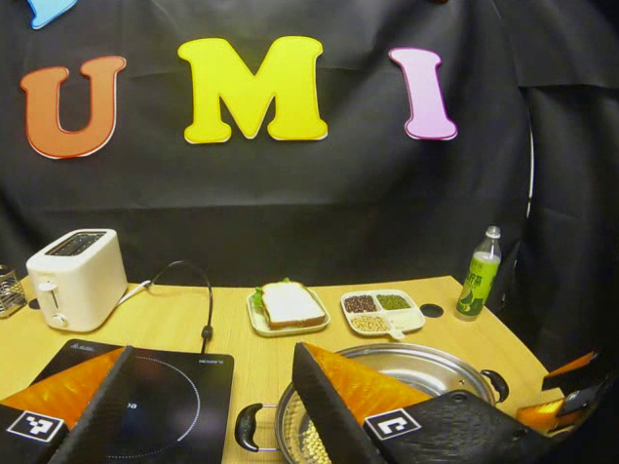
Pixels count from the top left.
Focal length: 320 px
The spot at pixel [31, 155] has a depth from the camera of 53.4 centimeters.
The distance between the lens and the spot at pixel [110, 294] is 50.1 centimeters.
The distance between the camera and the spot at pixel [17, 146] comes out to 51.2 centimeters.
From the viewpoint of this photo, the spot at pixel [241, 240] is 72.8 centimeters away.
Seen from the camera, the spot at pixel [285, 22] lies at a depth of 61.8 centimeters.
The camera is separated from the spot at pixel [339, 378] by 12.3 centimeters.
